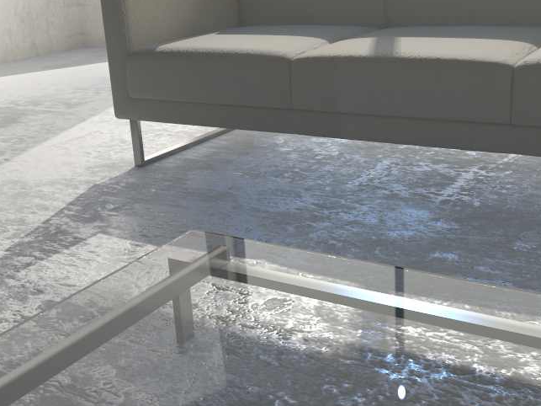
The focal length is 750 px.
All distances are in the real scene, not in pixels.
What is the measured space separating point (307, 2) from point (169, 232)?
1.09 meters

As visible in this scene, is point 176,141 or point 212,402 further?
point 176,141

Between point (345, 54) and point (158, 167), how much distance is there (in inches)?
30.2

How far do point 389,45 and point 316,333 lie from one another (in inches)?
45.2

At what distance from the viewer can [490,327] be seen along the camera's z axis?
2.92ft

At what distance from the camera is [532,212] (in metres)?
1.77

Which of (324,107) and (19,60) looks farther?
(19,60)

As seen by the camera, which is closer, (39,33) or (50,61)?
(50,61)

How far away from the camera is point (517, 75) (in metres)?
1.62

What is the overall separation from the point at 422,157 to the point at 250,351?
151 cm

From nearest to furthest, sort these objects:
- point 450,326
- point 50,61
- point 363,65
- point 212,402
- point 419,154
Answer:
point 212,402 < point 450,326 < point 363,65 < point 419,154 < point 50,61

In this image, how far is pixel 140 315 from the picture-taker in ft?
3.19

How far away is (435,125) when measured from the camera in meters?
1.77

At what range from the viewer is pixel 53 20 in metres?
5.34

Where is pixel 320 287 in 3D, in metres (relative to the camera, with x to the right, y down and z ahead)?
(0.07, 0.11, 1.02)

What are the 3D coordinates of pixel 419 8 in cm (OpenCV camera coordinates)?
(46, -60, 231)

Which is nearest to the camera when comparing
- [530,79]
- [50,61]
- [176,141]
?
[530,79]

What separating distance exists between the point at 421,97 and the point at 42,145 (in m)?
1.52

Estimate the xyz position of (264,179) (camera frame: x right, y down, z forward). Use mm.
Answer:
(-17, -67, 2142)

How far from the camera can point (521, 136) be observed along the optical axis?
5.49 feet

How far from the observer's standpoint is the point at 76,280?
1.55 m

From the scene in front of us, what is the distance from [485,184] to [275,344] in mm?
1254

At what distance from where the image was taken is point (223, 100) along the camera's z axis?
2.06m
